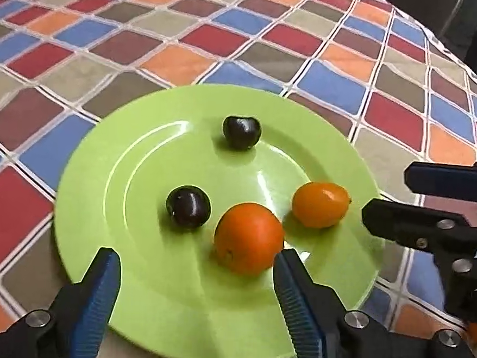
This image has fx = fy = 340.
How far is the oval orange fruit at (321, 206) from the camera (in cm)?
21.2
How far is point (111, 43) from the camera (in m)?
0.371
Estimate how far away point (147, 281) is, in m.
0.181
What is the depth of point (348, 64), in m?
0.365
